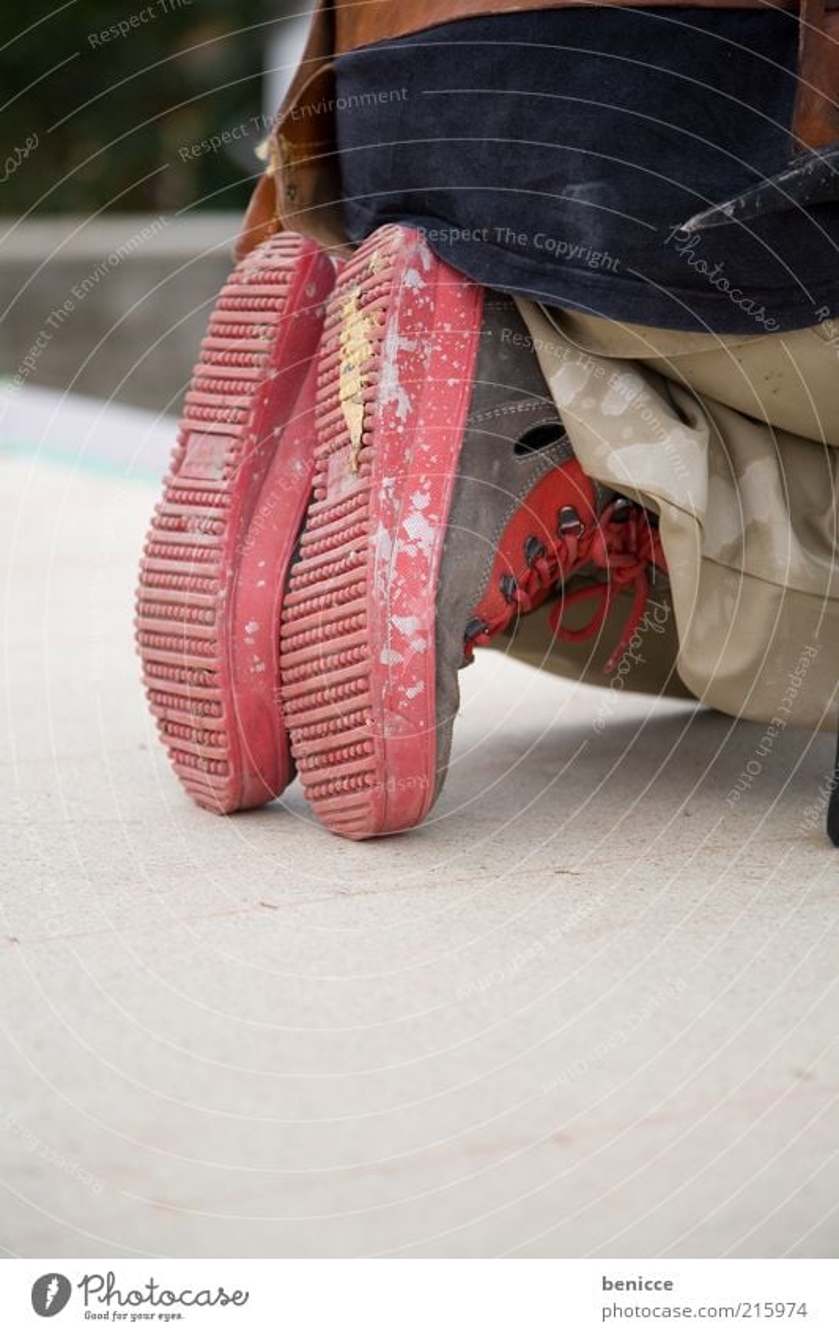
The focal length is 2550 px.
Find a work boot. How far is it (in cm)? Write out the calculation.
Position in the image: (428, 529)
Opposite edges: (376, 831), (466, 284)
Size in pixels = sqrt((466 - 376)^2 + (831 - 284)^2) = 554 px
Physical size: about 28.0 cm
Depth = focal length * physical size / size in pixels = 2550 * 28.0 / 554 = 128.9 cm
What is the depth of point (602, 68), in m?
1.265
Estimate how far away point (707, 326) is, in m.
1.268
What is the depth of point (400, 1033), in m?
1.095
